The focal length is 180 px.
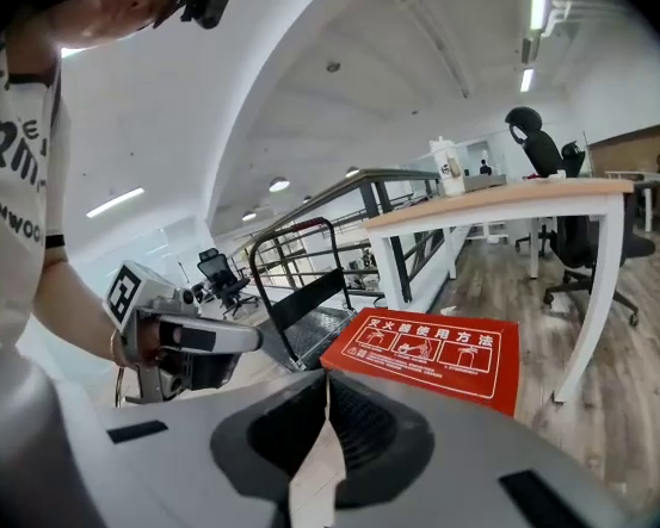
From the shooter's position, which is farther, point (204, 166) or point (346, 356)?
point (204, 166)

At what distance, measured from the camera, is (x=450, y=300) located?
3.979ft

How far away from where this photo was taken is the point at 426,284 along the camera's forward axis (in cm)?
136.7

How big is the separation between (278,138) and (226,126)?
8.765 feet

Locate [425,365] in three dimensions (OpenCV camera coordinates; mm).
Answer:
(159, 164, 249)

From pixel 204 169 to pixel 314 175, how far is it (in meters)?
4.140

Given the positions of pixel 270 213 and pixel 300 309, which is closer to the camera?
pixel 300 309

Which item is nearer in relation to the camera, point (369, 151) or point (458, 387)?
point (458, 387)

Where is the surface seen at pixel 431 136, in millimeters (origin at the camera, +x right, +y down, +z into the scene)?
(3058, -3960, 4542)

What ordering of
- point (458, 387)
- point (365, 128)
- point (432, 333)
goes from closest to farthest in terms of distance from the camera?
1. point (458, 387)
2. point (432, 333)
3. point (365, 128)

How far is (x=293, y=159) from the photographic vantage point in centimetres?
498.8

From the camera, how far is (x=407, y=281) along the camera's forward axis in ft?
3.915

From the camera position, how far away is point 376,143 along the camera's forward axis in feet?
17.821

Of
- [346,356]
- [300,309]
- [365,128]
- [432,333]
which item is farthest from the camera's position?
[365,128]

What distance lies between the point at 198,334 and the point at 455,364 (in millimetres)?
346

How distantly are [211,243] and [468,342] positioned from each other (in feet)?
17.054

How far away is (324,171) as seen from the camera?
6.313 metres

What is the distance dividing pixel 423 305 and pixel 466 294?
44.2 centimetres

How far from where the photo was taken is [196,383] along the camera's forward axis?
6.19 inches

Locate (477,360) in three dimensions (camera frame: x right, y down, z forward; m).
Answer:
(0.230, 0.144, 0.208)

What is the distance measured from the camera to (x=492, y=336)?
229mm

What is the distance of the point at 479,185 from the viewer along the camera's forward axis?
0.678 metres

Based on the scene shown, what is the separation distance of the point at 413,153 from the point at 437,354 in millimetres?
6759
